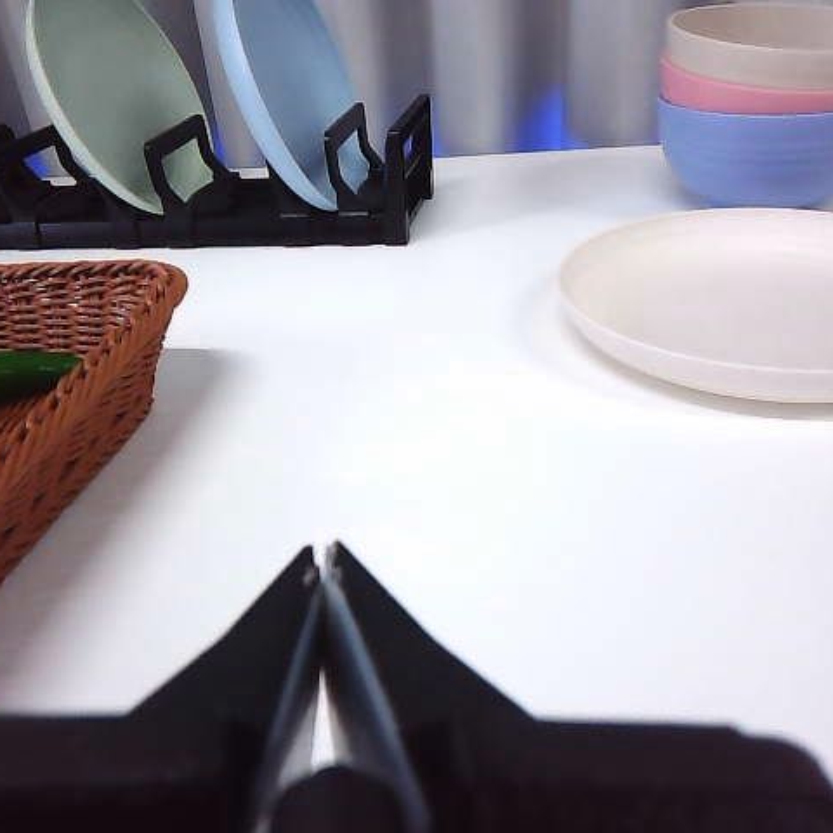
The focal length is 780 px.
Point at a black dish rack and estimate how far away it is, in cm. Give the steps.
Location: (16, 209)
Endpoints: (176, 125), (184, 246)
Span in the image = √((184 - 176)² + (246 - 125)²) = 121 px
Physical span ≈ 10.0 cm
Distance from the camera = focal length × physical span / span in the image = 780 × 10.0 / 121 = 64.5 cm
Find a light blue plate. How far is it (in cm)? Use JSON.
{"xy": [285, 70], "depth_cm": 59.7}
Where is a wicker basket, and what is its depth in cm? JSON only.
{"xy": [4, 469], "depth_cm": 25.4}
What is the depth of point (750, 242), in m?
0.46
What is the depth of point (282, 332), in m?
0.47
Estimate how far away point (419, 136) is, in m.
0.60
